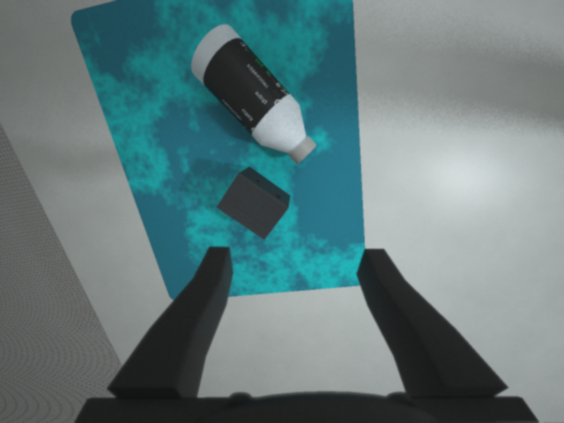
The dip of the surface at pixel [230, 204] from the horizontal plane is 0°.
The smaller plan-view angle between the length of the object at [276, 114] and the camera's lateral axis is 46°.
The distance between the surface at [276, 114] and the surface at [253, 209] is 4 inches.
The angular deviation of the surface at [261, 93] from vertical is 74°.
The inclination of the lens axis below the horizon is 72°.
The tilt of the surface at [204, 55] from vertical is 76°.
